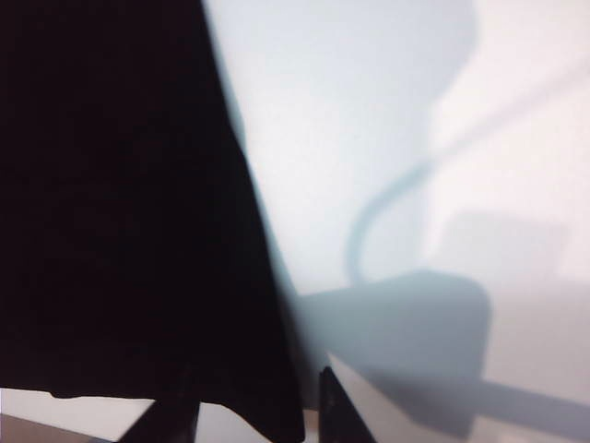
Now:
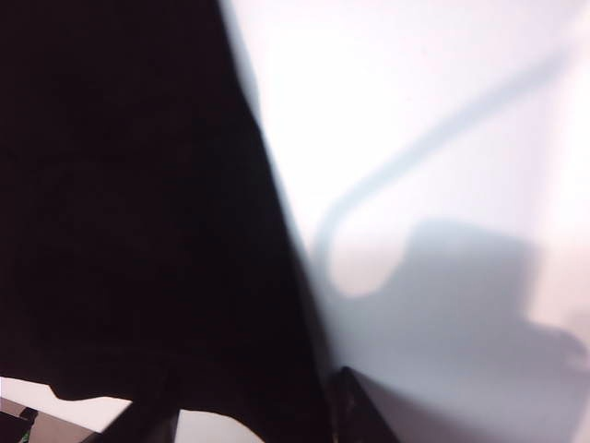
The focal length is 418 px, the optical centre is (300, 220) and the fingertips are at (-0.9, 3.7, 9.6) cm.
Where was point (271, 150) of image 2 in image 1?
[255, 178]
